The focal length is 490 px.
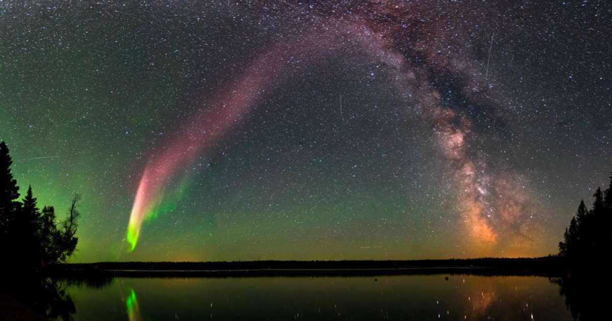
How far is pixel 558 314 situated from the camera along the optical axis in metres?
27.5

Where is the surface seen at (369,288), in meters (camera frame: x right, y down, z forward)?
(6.24, 12.60, 48.34)

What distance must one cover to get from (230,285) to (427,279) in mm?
26221

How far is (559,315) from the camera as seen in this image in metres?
26.9

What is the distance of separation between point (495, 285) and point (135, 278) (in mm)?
50643

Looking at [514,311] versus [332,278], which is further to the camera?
[332,278]

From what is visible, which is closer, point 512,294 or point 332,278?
point 512,294

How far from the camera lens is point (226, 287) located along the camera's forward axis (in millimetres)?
52250

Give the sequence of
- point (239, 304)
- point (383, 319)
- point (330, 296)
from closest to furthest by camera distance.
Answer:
point (383, 319) → point (239, 304) → point (330, 296)

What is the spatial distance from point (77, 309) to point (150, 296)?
11099 millimetres

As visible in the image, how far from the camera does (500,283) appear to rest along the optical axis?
54.8 m

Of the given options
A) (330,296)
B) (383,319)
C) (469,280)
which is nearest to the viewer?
(383,319)

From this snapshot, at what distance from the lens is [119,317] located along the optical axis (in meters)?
25.4

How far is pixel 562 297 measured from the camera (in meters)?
37.3

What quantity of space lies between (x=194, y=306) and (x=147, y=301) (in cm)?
535

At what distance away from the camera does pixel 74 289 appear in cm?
4606

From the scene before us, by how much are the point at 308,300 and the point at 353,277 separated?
38.4m

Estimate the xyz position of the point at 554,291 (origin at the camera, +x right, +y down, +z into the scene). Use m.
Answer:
(22.09, 11.65, 43.81)

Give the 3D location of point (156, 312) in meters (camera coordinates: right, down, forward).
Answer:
(-8.53, 8.68, 28.05)

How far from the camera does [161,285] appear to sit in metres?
55.4

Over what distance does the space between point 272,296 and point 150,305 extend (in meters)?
10.9

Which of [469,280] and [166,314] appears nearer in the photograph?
[166,314]

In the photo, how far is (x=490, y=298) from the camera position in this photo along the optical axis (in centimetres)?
3606
